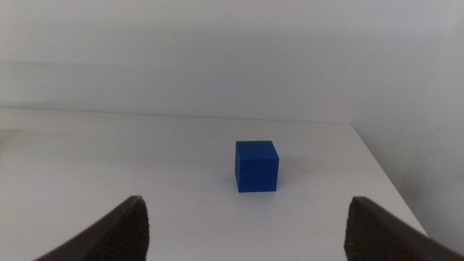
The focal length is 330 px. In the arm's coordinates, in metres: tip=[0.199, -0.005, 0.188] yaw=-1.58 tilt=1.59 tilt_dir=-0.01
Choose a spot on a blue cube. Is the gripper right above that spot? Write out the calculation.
Blue cube: pixel (257, 166)
Where the gripper would land: below the picture
Gap right in the picture ≈ 0.025 m
Gap up in the picture ≈ 0.275 m
Picture right, in the arm's axes = (cos(yaw), sin(yaw)) = (cos(-1.58), sin(-1.58)) = (-0.009, -1.000)
Picture up, in the arm's axes = (-sin(yaw), cos(yaw)) = (1.000, -0.009)
Move = gap right × picture right + gap up × picture up = 0.025 × (-0.009, -1.000) + 0.275 × (1.000, -0.009) = (0.275, -0.027) m
Target = tip + move = (0.199, -0.005) + (0.275, -0.027) = (0.474, -0.032) m
Distance to move = √(0.275² + (-0.027)²) = 0.276 m
Lined up (within 0.02 m)? 0.276 ≥ 0.02, so no
